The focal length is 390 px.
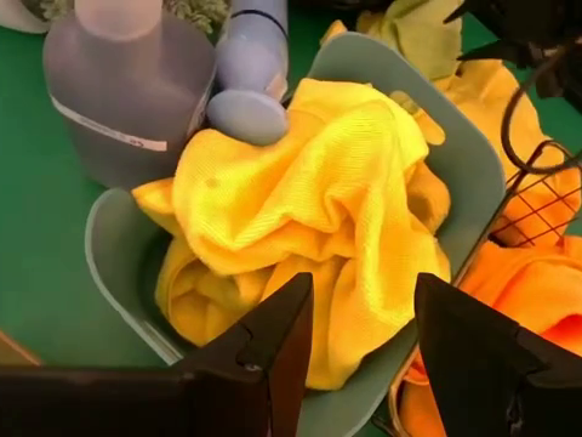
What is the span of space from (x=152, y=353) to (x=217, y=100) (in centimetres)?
19.0

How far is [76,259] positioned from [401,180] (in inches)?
9.82

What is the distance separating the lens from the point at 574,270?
10.25 inches

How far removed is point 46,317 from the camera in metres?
0.290

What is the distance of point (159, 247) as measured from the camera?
30.3 centimetres

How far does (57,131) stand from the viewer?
13.41 inches

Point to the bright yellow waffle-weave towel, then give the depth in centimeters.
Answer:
(313, 182), 23.5 centimeters

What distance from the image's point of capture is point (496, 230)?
40.4 cm

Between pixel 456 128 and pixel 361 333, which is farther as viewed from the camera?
pixel 456 128

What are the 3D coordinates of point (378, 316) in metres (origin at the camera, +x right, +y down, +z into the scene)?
(0.045, 0.050, 0.199)

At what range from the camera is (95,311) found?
0.983ft

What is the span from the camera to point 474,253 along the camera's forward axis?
10.50 inches

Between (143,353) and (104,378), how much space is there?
0.289 m

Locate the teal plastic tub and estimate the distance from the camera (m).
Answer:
(477,158), 0.315 m

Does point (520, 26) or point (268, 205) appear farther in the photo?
point (520, 26)

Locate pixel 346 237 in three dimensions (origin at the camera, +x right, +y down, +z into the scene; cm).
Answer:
(3.4, 1.1, 23.7)

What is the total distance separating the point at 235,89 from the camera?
0.256m

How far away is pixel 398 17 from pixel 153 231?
366 millimetres
